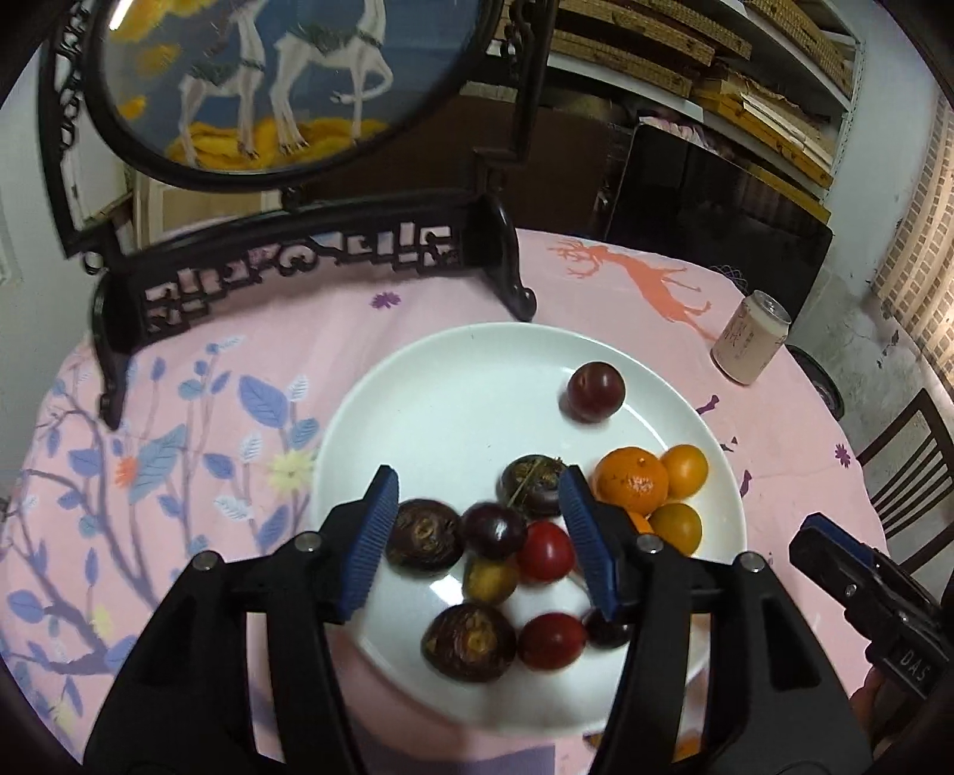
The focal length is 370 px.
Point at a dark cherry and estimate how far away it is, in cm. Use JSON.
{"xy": [594, 388], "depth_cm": 22.9}
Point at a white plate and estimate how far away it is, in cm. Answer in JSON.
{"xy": [462, 402], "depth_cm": 23.9}
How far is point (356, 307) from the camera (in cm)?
30.3
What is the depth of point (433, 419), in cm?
22.7
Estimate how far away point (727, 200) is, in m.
0.82
